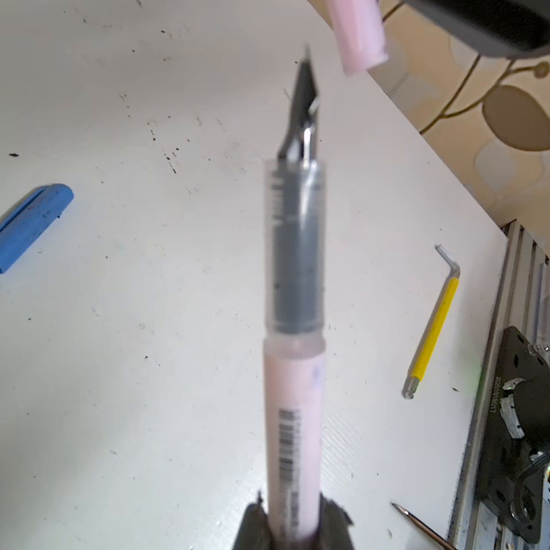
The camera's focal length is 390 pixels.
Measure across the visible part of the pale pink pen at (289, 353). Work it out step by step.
Actual size ≈ 1.1 cm
Edges: (263, 353), (324, 353)
Apparent size = 324 - 263 = 61 px
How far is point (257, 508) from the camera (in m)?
0.088
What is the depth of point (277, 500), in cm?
7.5
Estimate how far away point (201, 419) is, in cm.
22.1
